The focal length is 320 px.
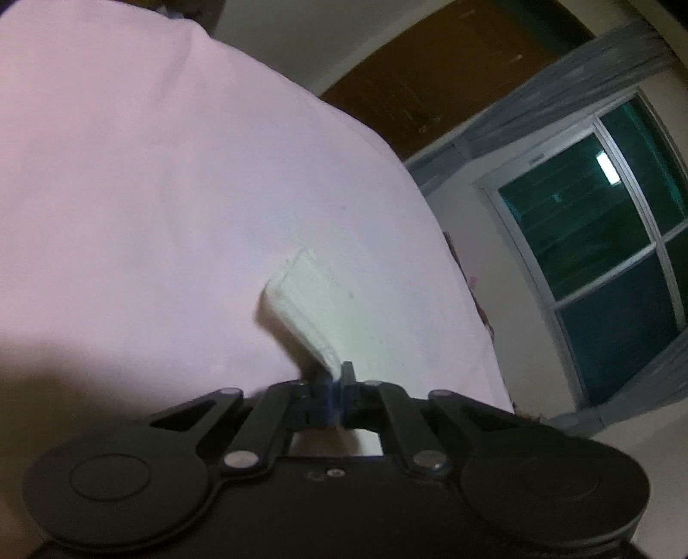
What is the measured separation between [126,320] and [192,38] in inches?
8.01

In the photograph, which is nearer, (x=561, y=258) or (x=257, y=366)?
(x=257, y=366)

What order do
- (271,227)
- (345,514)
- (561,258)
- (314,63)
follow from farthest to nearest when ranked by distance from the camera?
(314,63) > (561,258) > (271,227) > (345,514)

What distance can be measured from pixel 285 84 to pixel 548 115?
180.0 cm

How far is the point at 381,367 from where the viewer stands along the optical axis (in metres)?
0.181

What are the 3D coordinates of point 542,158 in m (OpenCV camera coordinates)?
(1.217, -0.807, 1.516)

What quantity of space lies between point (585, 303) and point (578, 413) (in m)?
0.710

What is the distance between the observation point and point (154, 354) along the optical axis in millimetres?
80

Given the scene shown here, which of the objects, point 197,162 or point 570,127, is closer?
point 197,162

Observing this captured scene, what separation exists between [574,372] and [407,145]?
1.784 m

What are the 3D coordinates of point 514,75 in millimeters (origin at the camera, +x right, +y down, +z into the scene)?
(1062, -1321, 1386)

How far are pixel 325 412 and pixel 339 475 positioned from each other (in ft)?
0.167

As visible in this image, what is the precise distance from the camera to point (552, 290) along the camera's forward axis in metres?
1.637

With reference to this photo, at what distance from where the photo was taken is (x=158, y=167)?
102 millimetres

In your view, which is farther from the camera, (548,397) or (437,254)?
(548,397)

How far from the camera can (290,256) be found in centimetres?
15.4

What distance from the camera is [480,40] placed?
55.97 inches

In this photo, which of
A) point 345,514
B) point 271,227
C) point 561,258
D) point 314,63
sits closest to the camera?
point 345,514

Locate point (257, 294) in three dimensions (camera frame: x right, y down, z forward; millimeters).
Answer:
(-33, 1, 127)

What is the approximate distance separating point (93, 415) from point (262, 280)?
0.087 m

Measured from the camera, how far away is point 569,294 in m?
1.588

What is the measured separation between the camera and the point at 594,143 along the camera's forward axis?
132.3cm

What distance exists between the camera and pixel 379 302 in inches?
8.48
